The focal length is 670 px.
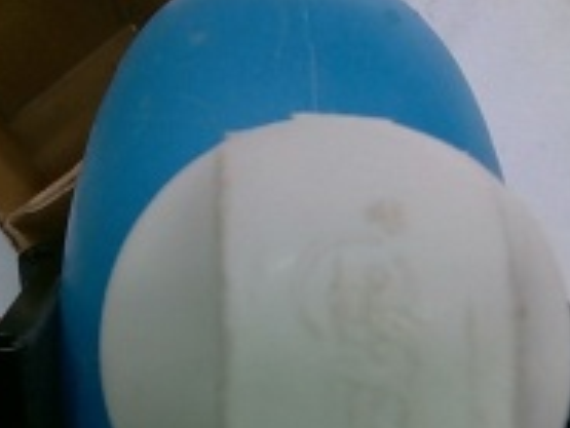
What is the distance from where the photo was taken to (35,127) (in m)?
0.37

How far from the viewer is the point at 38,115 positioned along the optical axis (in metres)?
0.37

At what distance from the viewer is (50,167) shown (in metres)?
0.37

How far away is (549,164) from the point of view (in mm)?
397

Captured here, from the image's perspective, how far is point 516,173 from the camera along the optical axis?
395mm

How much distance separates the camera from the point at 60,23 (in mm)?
327

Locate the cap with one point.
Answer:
[331, 377]

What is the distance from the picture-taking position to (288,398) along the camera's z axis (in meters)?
0.06
